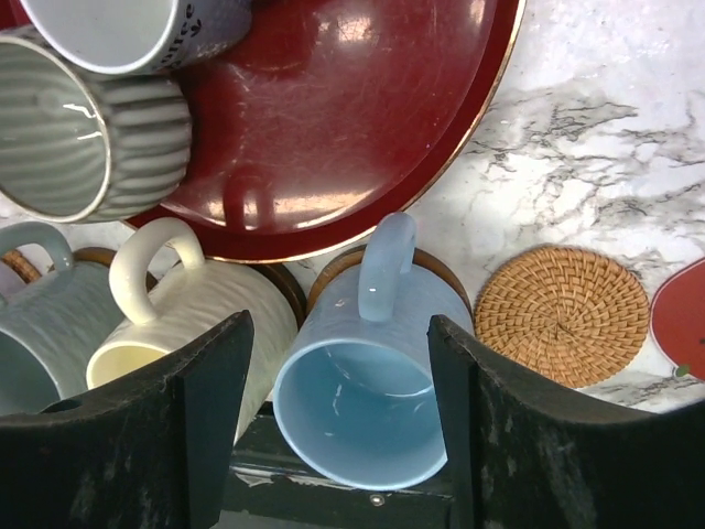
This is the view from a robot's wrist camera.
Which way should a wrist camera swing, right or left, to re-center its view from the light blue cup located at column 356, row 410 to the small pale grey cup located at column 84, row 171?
left
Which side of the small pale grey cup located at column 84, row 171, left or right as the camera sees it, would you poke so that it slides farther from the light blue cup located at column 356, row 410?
right
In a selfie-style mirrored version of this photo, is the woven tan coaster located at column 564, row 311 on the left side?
yes
